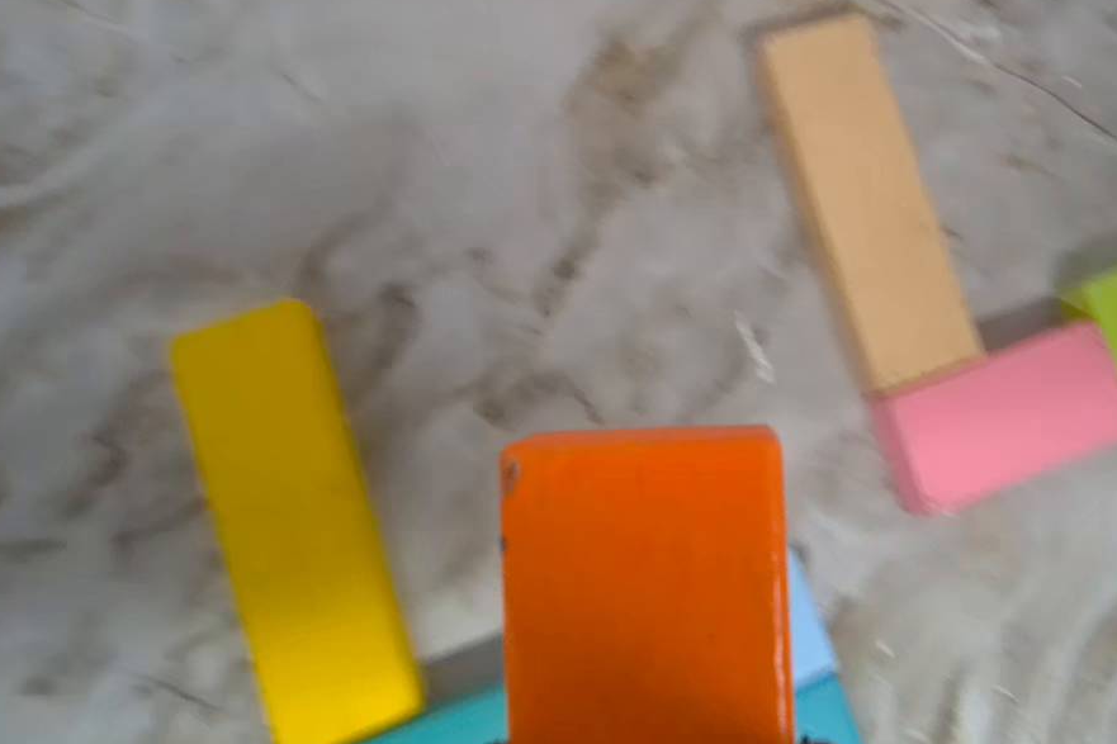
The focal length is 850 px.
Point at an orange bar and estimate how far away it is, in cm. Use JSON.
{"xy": [645, 517], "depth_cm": 8.3}
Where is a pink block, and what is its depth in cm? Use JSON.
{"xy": [1035, 407], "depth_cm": 21.1}
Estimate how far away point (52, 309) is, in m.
0.202
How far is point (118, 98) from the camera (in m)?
0.212
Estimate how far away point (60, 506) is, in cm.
19.5
